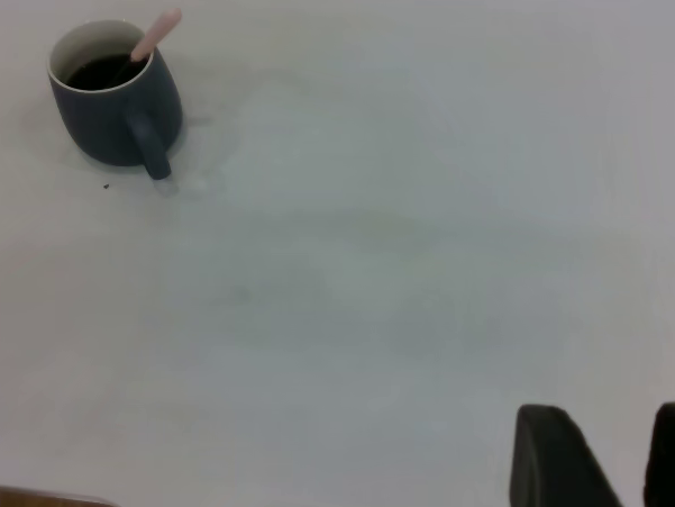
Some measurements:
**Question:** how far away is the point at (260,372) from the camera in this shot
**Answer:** 0.494 meters

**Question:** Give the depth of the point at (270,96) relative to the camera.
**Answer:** 0.630 meters

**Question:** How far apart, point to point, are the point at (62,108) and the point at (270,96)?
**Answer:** 0.182 meters

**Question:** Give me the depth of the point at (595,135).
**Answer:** 0.611 meters

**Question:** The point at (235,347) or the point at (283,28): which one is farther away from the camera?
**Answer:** the point at (283,28)

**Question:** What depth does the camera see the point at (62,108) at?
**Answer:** 0.532 meters

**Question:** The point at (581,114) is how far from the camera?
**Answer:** 0.623 meters

